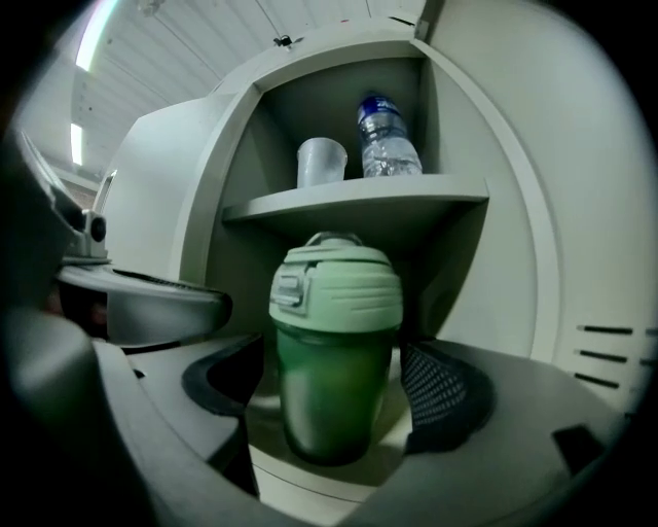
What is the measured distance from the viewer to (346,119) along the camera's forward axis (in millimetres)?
251

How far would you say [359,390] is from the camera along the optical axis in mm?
61

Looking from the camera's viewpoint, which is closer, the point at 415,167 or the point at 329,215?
the point at 415,167

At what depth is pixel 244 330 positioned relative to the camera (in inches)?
8.07

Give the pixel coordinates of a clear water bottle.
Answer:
(386, 140)

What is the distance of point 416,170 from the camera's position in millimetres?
134

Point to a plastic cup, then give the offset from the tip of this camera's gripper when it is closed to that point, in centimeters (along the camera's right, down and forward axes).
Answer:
(321, 163), offset (-0.2, -16.6, 5.3)

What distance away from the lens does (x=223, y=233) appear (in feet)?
0.578

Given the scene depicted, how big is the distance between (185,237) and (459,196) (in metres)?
0.244

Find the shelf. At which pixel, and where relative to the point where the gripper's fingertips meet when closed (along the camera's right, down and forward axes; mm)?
(360,198), offset (33, -108, 19)

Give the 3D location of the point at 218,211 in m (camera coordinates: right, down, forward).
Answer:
(-0.141, -0.064, 0.168)

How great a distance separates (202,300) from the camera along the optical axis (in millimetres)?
76

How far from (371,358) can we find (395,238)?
227mm

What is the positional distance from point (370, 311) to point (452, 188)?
12.5cm

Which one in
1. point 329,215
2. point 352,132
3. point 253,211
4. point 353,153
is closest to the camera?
point 253,211

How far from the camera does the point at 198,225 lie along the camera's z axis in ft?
0.412

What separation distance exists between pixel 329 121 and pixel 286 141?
0.341 ft

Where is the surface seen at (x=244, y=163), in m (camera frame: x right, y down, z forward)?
(-0.131, -0.152, 0.198)

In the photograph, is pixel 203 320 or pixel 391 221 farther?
pixel 391 221

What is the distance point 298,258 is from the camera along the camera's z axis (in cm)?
6.2

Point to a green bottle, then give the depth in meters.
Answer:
(334, 350), 0.059 meters
